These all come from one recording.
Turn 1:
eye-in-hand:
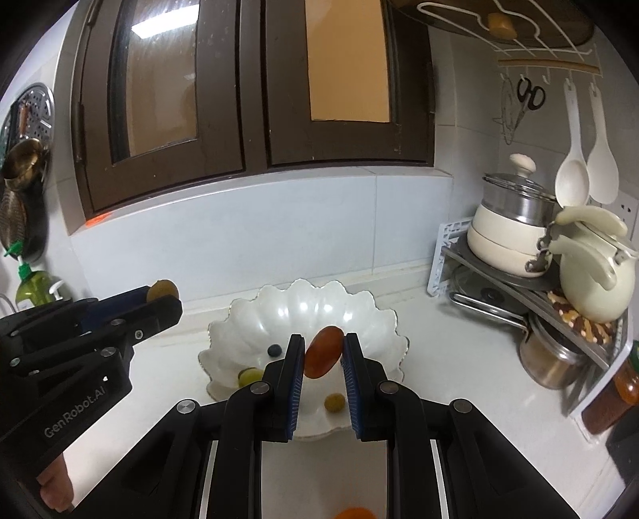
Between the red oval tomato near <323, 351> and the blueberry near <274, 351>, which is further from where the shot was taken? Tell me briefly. The blueberry is the farther one.
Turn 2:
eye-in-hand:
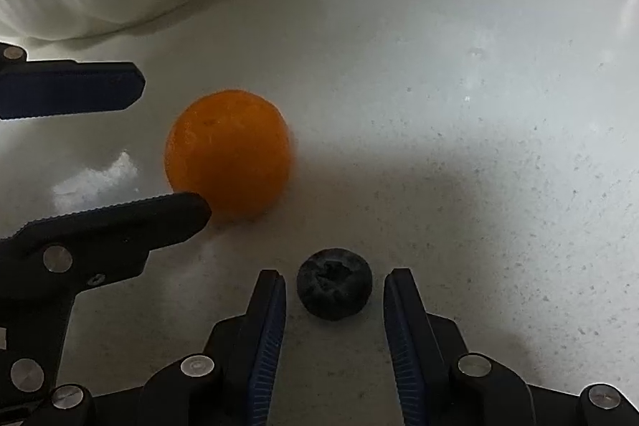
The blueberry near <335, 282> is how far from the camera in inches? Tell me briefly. Roughly 4.9 inches from the viewpoint.
